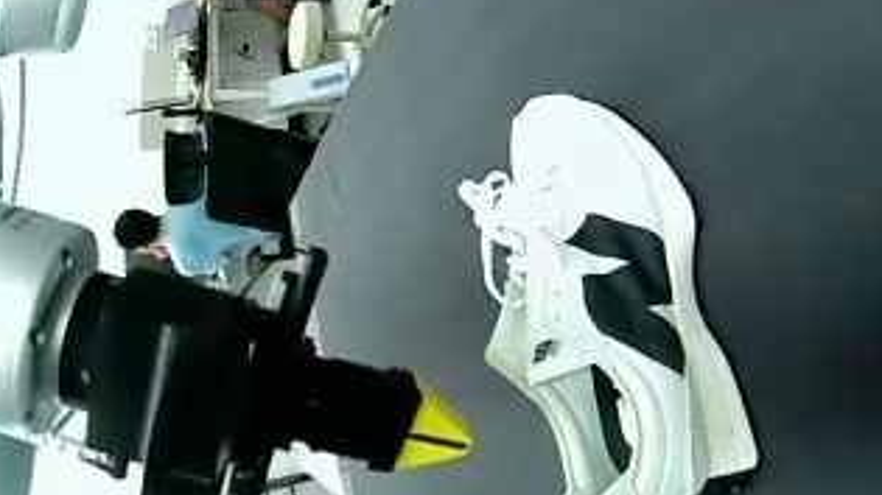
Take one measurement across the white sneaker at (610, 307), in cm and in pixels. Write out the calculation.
True size ≈ 12.8 cm
Edges: (490, 340), (693, 286)
Size in the image = sqrt((693 - 490)^2 + (340 - 286)^2) = 210 px
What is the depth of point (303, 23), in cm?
225.0
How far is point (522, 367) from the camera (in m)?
0.35
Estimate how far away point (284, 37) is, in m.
3.17
